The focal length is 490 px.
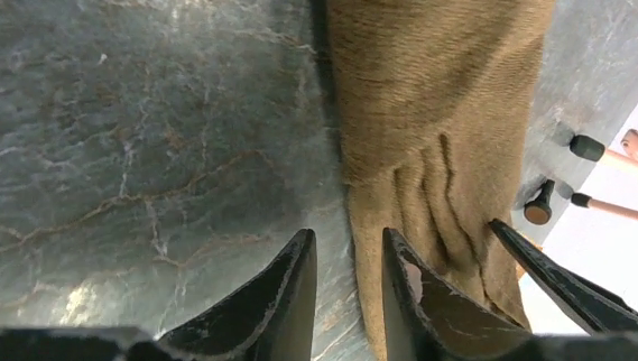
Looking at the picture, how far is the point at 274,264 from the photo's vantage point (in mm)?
111

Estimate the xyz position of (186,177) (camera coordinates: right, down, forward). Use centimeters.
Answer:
(-2.8, -0.1, 10.7)

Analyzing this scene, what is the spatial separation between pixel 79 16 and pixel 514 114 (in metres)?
0.141

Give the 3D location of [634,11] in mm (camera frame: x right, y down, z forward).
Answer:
(225, -120, 327)

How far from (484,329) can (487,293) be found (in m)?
0.163

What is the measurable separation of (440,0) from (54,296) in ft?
0.314

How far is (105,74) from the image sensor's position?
8.1 cm

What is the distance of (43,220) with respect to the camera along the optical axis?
88 millimetres

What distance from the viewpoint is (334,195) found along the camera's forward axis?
0.521 feet

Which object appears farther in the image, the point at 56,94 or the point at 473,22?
the point at 473,22

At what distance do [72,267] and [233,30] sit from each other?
56 mm

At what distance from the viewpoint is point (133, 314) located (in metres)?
0.120

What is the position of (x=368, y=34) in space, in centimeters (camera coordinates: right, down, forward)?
(1.0, -3.0, 10.0)

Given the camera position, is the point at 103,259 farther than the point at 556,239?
No

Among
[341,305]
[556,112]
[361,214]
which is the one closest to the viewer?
[361,214]

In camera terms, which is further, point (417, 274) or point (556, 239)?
point (556, 239)

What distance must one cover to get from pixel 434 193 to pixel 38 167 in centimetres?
11.9

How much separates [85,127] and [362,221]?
99 millimetres

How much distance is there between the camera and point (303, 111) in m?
0.123

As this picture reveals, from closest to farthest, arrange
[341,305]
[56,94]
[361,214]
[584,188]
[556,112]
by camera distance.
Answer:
[56,94]
[361,214]
[341,305]
[556,112]
[584,188]

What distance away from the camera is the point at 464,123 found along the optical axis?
0.502ft

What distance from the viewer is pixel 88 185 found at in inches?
3.54

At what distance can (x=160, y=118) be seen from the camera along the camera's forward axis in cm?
9.3
